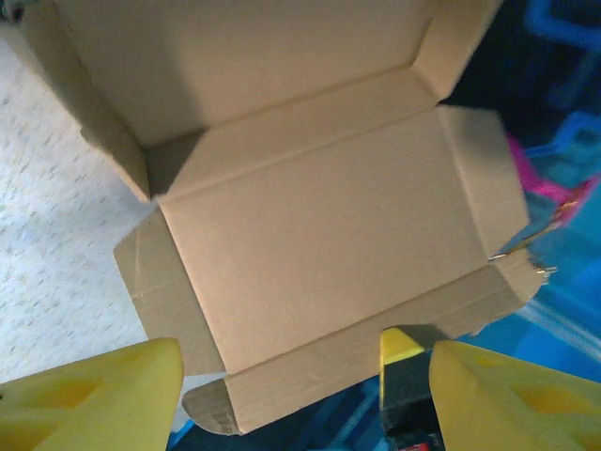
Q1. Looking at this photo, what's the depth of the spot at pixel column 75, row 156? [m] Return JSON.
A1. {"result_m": 0.273}

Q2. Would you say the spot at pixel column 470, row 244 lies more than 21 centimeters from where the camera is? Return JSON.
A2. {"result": true}

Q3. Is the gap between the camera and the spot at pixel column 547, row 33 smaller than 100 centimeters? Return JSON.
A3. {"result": true}

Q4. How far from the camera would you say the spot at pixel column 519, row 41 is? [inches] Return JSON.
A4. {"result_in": 19.1}

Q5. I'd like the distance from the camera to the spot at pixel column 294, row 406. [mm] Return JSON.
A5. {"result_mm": 301}

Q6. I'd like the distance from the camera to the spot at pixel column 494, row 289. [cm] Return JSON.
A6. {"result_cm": 34.3}

